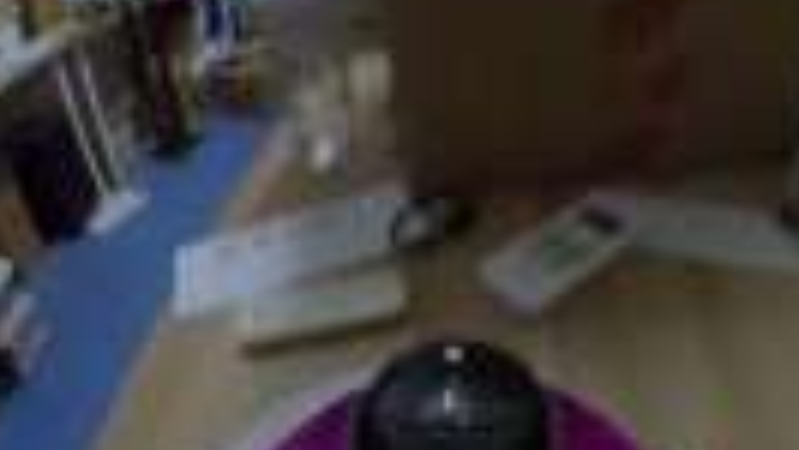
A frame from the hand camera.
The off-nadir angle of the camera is 54 degrees.
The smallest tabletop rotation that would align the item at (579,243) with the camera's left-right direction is 36 degrees.
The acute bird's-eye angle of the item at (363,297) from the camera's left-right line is 10 degrees.
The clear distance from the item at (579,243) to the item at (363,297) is 5.4 cm.
